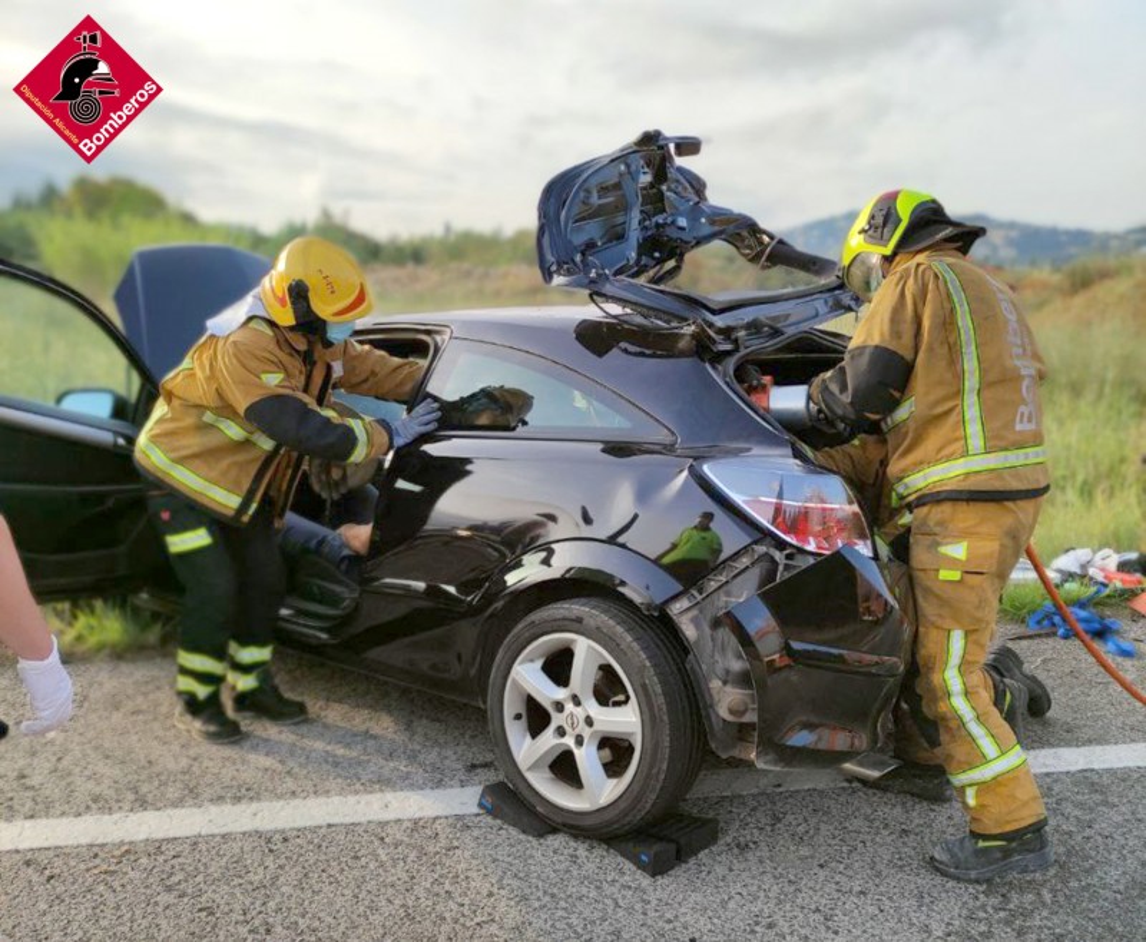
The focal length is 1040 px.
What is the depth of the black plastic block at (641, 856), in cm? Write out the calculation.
Endpoints: (615, 839), (664, 874)
Real size ≈ 16.3 cm
Apparent size = sqrt((664 - 615)^2 + (874 - 839)^2) = 60 px
Depth = focal length * real size / apparent size = 1040 * 16.3 / 60 = 282.5 cm
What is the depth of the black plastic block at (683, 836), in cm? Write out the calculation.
Endpoints: (648, 833), (719, 825)
Real size ≈ 20.1 cm
Apparent size = sqrt((719 - 648)^2 + (833 - 825)^2) = 71 px
Depth = focal length * real size / apparent size = 1040 * 20.1 / 71 = 294.4 cm
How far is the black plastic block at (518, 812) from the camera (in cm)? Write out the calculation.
Endpoints: (484, 785), (540, 838)
Real size ≈ 22.8 cm
Apparent size = sqrt((540 - 484)^2 + (838 - 785)^2) = 77 px
Depth = focal length * real size / apparent size = 1040 * 22.8 / 77 = 307.9 cm
